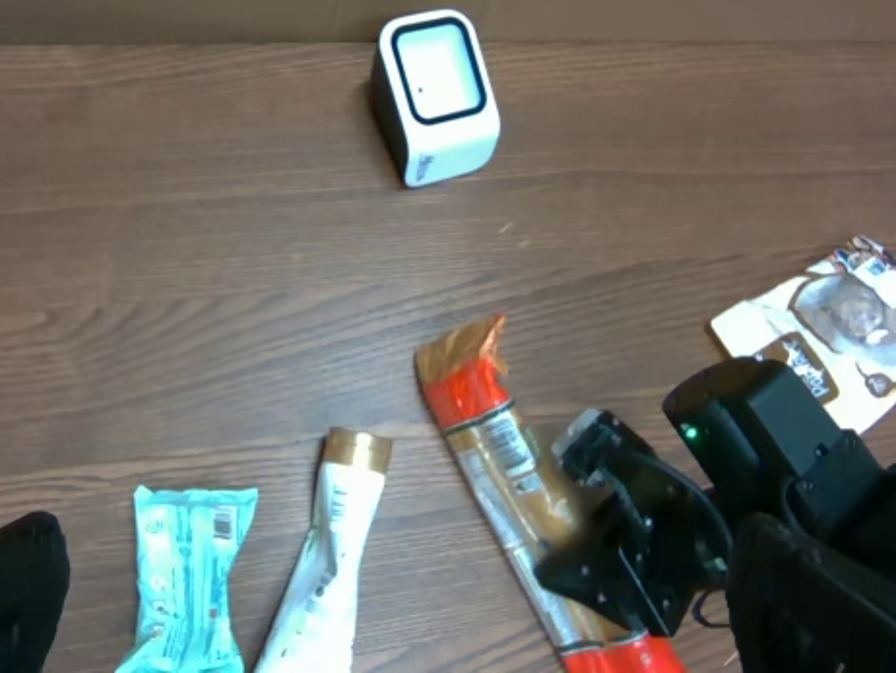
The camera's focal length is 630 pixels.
(1) How far is the fingertip position from the package at <192, 524>, in millimeters?
Solution: 384
